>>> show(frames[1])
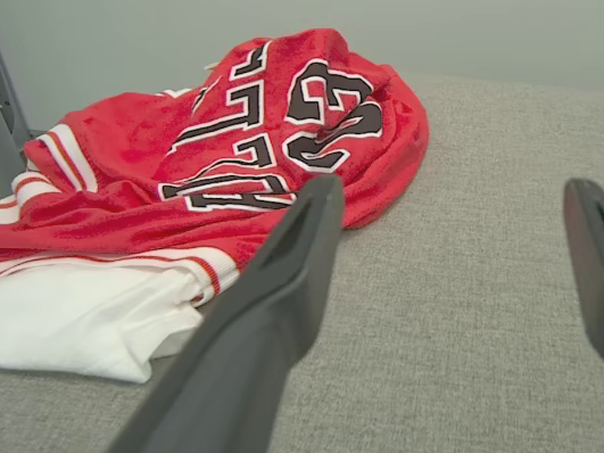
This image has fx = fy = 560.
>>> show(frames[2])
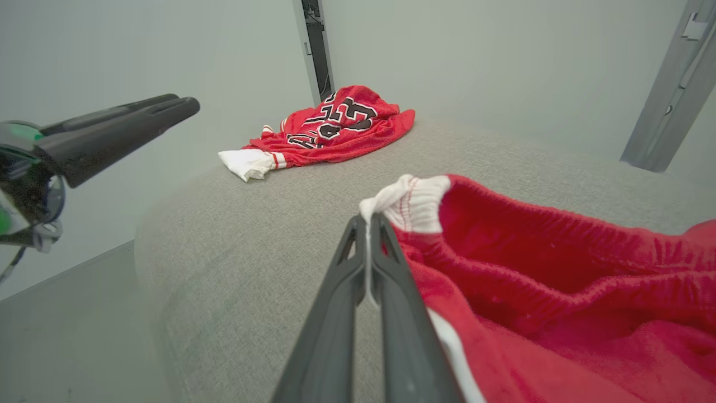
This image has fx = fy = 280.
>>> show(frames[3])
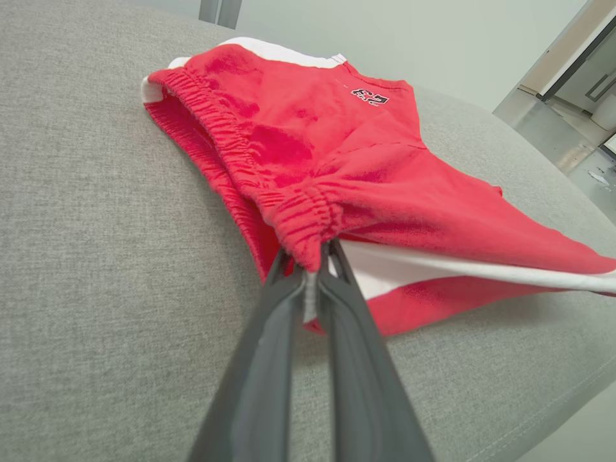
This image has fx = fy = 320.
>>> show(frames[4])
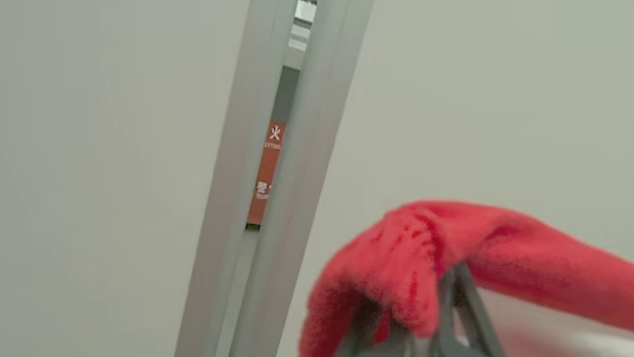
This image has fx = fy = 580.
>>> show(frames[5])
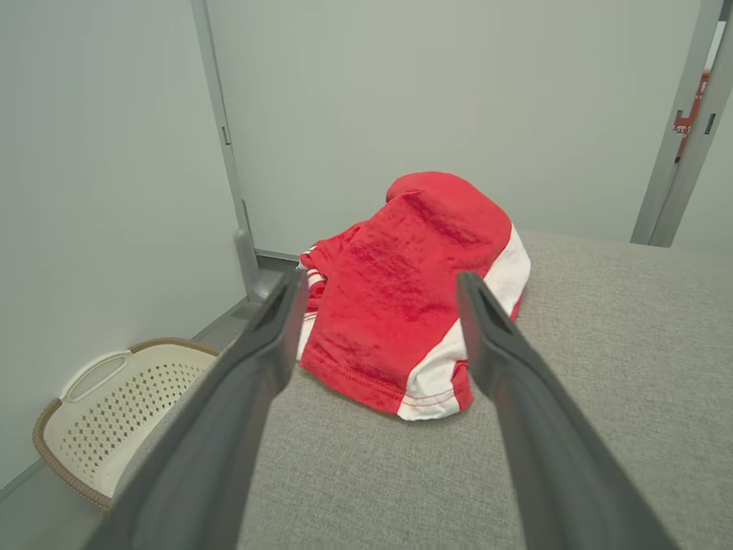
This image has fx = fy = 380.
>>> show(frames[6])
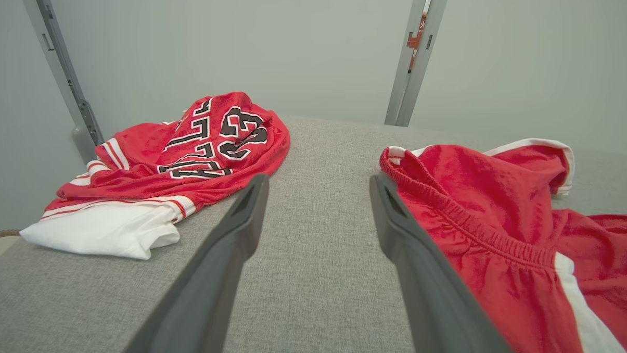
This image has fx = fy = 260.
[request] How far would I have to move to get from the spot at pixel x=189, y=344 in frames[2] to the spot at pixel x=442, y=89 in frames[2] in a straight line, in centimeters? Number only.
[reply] 79.1
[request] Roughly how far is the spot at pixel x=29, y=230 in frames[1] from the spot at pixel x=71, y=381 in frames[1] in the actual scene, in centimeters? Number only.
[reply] 9.1
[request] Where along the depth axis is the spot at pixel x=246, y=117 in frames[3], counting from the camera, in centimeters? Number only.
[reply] 20.5
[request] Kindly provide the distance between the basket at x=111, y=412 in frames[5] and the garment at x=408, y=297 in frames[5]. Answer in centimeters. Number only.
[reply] 58.6
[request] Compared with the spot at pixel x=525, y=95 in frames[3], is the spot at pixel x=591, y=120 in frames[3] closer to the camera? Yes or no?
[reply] No.
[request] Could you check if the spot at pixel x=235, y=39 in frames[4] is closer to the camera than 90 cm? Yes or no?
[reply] Yes.
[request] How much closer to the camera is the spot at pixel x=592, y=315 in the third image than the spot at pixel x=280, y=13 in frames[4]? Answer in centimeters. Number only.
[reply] 11.9
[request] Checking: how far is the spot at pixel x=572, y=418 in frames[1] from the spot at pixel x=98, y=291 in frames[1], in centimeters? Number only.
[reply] 20.0
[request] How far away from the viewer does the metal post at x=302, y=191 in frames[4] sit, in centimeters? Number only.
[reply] 44.9
